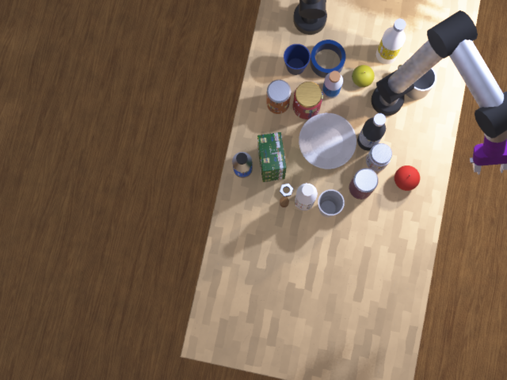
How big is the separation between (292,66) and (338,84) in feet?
0.581

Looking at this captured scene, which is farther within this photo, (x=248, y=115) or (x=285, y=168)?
(x=248, y=115)

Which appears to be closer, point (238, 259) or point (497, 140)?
point (497, 140)

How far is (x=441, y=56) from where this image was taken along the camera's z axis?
163.4 cm

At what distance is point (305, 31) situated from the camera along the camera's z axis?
2.280 meters

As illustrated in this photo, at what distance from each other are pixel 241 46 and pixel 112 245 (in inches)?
37.09

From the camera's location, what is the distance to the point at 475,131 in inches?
122.36

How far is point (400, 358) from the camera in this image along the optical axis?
2142 mm

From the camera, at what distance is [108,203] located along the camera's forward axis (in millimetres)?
3074

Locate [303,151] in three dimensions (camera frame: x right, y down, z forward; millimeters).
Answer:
(139, -108, 2222)

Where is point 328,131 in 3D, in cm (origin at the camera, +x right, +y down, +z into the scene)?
(21.3, -16.8, 225.0)

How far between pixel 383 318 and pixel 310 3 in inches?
34.58

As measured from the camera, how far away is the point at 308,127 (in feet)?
7.350

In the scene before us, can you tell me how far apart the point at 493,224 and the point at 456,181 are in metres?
0.214

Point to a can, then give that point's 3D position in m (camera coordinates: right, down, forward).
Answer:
[364, 184], at (0.294, -0.016, 2.102)

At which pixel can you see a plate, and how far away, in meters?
(327,141), 2.245 meters

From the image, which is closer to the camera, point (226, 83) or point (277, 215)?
point (277, 215)

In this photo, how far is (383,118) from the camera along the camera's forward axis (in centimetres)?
202.1

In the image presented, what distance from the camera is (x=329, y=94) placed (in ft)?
7.346
